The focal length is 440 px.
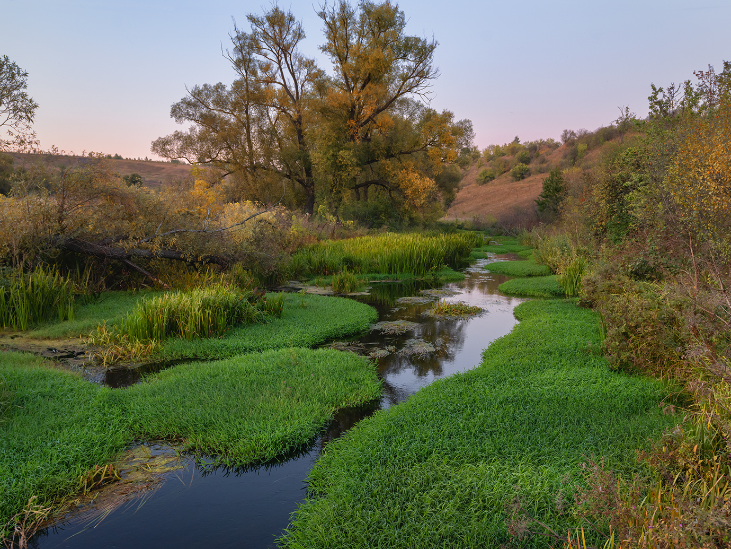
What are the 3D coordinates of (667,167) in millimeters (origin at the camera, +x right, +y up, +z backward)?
(4423, 1570, -6411)

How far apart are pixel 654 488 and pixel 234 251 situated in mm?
9038

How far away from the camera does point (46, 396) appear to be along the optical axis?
4422 mm

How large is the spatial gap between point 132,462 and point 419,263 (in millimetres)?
11802

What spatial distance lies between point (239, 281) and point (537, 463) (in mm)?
7936

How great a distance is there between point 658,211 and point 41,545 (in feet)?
25.2

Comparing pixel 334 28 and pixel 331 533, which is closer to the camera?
pixel 331 533

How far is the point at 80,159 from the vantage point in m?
9.19

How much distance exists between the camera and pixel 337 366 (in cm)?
563

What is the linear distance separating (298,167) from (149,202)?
59.3 feet

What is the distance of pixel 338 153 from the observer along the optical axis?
2413 cm

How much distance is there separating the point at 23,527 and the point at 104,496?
598 mm

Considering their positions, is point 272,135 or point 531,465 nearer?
point 531,465

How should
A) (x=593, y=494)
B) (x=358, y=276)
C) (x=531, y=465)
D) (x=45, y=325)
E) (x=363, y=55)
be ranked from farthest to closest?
1. (x=363, y=55)
2. (x=358, y=276)
3. (x=45, y=325)
4. (x=531, y=465)
5. (x=593, y=494)

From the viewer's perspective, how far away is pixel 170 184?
45.4ft

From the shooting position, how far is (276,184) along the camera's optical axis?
26.2m

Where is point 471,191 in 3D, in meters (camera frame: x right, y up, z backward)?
(17.49, 13.70, -72.16)

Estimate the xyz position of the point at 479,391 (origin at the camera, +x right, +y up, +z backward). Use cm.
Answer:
(122, -125, -467)

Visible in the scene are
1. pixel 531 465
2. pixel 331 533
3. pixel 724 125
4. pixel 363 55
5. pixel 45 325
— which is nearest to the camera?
pixel 331 533

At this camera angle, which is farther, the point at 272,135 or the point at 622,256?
the point at 272,135

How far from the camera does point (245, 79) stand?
84.2 ft

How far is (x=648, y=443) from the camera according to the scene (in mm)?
3329

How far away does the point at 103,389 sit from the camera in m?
4.74
